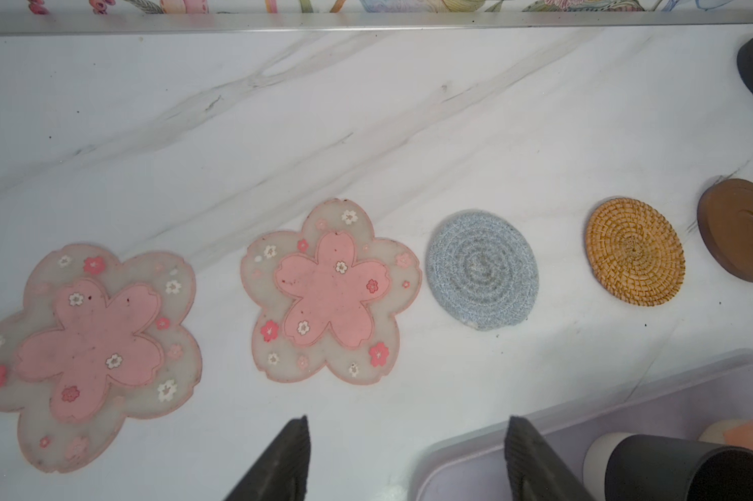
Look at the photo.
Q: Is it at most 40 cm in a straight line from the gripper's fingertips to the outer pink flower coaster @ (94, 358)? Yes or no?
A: Yes
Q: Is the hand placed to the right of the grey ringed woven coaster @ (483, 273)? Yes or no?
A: No
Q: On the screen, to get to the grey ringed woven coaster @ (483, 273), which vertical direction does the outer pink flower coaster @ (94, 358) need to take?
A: Up
